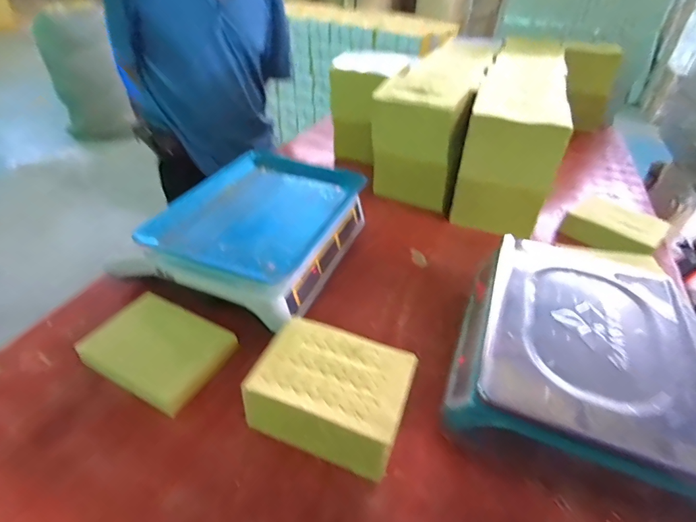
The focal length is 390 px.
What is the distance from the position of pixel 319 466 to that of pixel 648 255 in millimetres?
648

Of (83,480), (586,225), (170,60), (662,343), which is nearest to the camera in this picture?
(83,480)

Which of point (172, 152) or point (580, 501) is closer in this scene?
point (580, 501)

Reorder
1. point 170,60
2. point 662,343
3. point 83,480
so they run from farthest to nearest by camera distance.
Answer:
1. point 170,60
2. point 662,343
3. point 83,480

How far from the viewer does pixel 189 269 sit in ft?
1.681

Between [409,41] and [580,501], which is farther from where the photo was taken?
[409,41]

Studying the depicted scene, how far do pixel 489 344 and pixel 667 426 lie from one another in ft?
0.558

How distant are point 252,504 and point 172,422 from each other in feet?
0.451

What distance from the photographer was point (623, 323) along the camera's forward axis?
464 mm

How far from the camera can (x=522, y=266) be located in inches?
20.83

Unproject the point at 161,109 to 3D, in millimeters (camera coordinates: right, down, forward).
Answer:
(-502, -408, 1050)

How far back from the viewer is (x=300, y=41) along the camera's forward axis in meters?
2.459

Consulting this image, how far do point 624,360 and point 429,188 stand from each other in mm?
508

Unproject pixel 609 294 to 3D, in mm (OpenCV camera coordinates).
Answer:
(335, 43, 500)

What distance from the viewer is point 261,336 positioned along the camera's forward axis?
1.718ft

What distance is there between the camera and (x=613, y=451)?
357 millimetres

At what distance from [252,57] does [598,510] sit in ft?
3.803

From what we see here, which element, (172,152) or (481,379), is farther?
(172,152)

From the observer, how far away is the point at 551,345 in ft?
1.435

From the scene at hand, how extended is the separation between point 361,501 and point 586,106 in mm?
1241

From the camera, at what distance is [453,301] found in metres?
0.629

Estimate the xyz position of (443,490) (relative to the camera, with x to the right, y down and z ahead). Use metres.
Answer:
(0.099, 0.239, 0.407)

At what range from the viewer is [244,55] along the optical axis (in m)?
1.045
